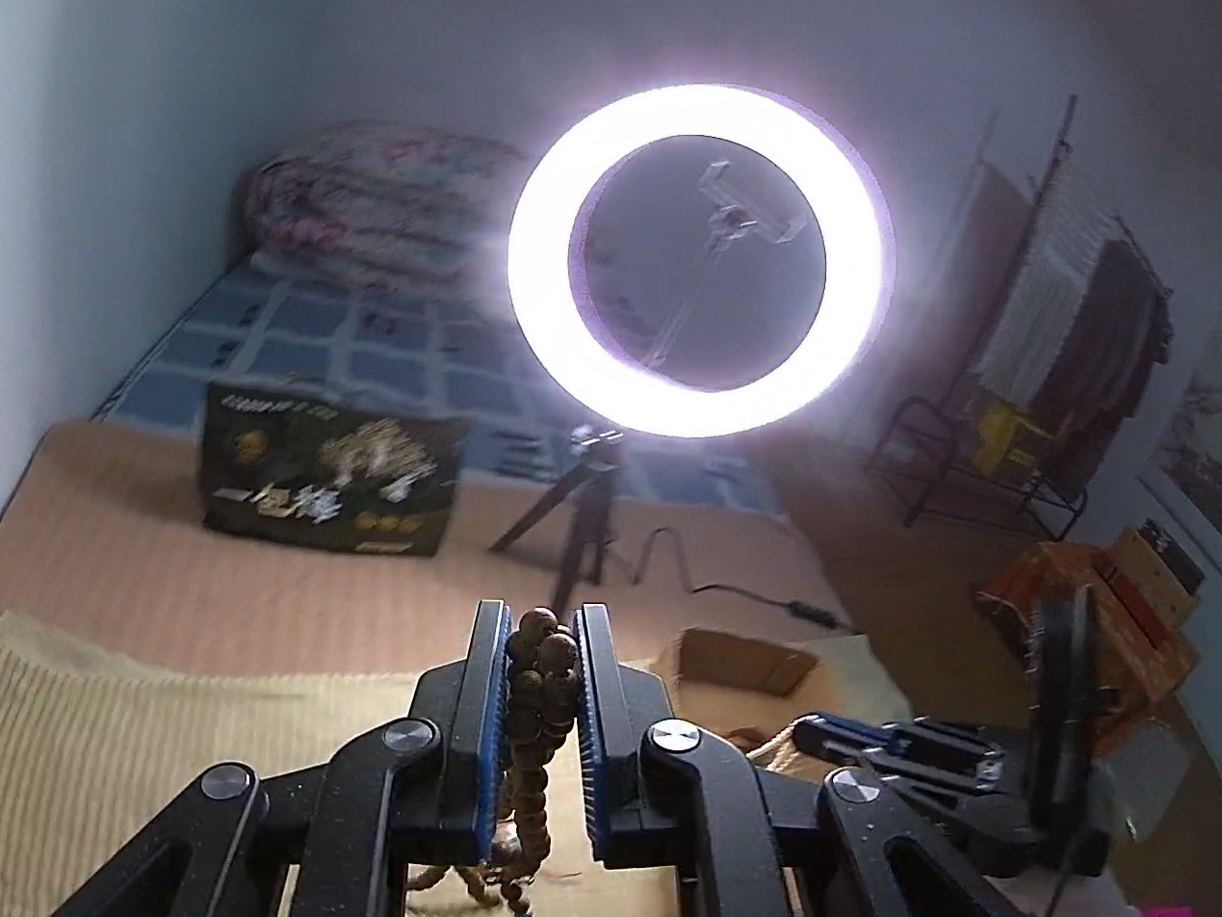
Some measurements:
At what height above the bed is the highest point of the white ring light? 45.6 cm.
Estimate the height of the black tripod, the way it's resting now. 18.1 cm.
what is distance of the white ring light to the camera 32.9 cm.
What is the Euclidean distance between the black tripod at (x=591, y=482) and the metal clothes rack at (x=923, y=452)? 243.5 cm.
